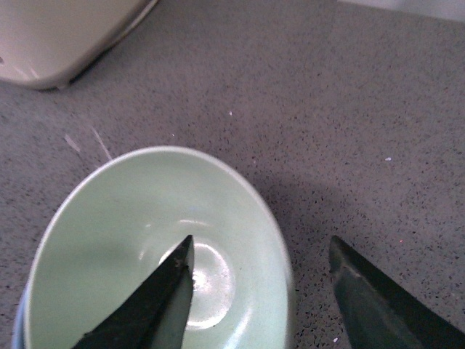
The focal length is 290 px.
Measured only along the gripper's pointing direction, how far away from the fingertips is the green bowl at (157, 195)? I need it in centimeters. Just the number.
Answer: 6.5
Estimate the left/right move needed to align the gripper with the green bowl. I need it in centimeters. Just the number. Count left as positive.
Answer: 5.2
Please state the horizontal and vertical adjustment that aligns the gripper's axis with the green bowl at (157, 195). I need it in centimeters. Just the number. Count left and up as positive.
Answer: (5.2, -2.4)
